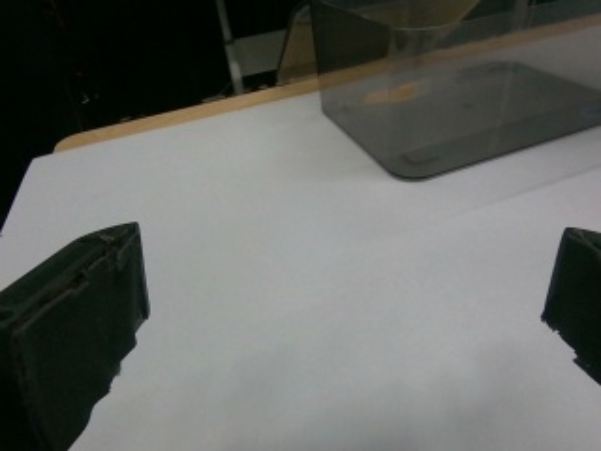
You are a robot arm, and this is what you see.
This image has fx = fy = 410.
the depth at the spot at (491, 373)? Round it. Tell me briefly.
Roughly 16 centimetres from the viewpoint.
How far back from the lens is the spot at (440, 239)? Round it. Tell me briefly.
Somewhere near 23 centimetres.
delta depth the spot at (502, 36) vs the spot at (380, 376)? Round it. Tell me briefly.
Close to 6 centimetres.
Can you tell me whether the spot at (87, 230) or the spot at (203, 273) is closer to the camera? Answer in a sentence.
The spot at (203, 273) is nearer the lens.
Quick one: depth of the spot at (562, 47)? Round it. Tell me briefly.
25 centimetres.
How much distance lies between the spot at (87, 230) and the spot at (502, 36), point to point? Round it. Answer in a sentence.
They're about 29 centimetres apart.
